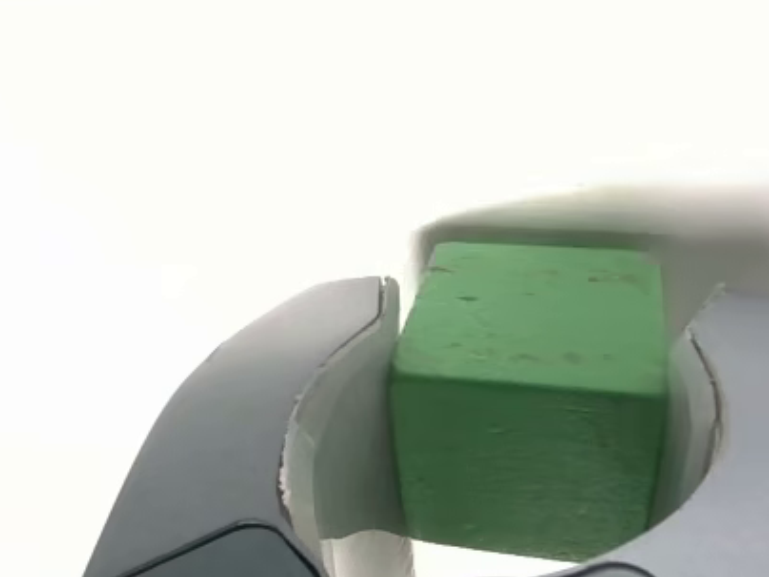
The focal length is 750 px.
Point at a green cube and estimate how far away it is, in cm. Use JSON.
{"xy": [530, 360], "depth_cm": 10.4}
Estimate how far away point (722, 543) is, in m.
0.063
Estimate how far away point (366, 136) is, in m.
0.138
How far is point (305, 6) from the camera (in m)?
0.127
